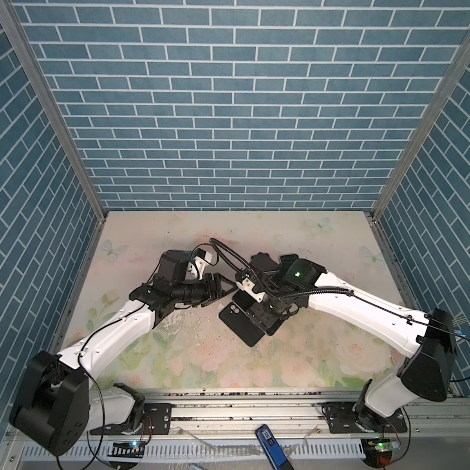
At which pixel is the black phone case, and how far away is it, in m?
(242, 324), 0.926 m
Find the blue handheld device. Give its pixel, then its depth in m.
(277, 458), 0.692 m
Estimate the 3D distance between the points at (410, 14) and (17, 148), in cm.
108.5
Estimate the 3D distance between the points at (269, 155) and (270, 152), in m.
0.01
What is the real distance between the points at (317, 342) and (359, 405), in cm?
24.3
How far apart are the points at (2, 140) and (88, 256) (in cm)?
53.8
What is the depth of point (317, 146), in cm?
102.6
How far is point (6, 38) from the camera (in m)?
0.74
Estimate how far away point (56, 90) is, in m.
0.88
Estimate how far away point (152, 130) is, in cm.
97.7
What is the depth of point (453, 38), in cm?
77.9
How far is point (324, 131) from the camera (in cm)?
98.7
